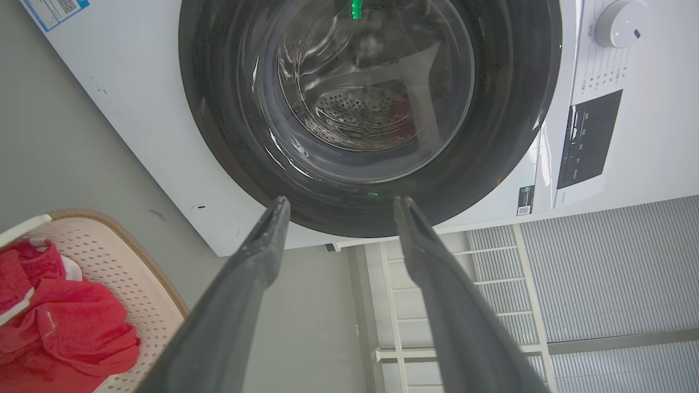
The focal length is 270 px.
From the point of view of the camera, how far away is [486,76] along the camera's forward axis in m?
0.342

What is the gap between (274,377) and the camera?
82.9 centimetres

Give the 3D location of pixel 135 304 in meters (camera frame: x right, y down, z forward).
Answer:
(-0.339, 0.187, 0.411)

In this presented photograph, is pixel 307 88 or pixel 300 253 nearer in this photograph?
pixel 307 88

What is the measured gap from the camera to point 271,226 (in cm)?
9.5

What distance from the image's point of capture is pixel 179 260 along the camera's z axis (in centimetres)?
59.4

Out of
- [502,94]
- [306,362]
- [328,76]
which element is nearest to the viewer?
[502,94]

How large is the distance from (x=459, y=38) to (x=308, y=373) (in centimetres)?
118.3

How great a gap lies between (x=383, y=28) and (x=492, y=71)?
16.4cm

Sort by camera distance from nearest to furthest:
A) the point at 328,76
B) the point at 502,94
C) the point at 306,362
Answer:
the point at 502,94
the point at 328,76
the point at 306,362

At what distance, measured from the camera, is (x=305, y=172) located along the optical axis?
46.5 centimetres

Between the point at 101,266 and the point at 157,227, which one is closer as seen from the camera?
the point at 101,266

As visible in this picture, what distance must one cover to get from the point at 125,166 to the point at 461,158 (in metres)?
0.628

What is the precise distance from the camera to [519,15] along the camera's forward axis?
0.292 m

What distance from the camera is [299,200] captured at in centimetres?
47.0

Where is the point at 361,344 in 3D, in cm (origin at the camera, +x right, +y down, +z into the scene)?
(8.1, 96.9, 162.5)

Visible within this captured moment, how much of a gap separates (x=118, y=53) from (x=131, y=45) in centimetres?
3.2

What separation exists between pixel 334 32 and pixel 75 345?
1.881 feet

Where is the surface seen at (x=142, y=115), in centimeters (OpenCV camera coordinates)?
(-36.8, -12.8, 46.6)

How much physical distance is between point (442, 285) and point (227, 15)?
40.1 centimetres

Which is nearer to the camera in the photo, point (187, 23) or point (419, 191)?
point (187, 23)

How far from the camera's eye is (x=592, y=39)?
1.066 ft

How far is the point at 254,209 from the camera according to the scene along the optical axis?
550 mm
